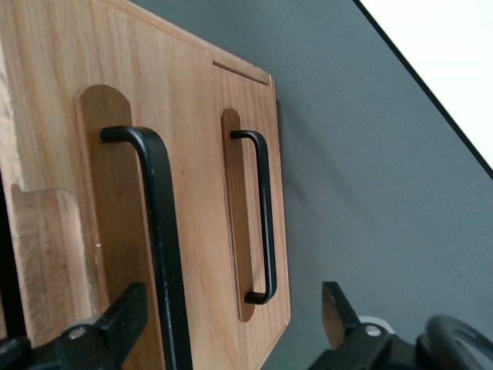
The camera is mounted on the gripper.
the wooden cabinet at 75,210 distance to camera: 13.3 centimetres
